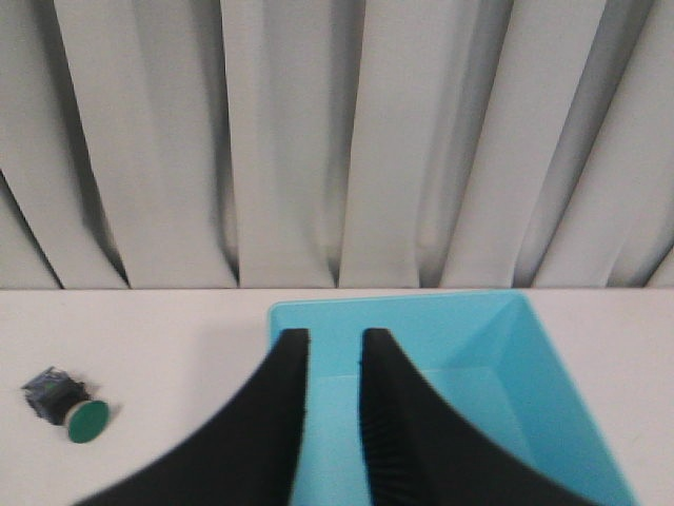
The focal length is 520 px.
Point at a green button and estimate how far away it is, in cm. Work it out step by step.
Position in the image: (87, 422)
Endpoints: (68, 421), (106, 421)
Size in the image = 106 − 68 = 38 px
Actual size ≈ 3.2 cm
Depth = focal length × actual size / size in the image = 520 × 3.2 / 38 = 43.8 cm
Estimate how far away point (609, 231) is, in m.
0.562
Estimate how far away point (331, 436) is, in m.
0.472
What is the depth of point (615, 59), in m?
0.464
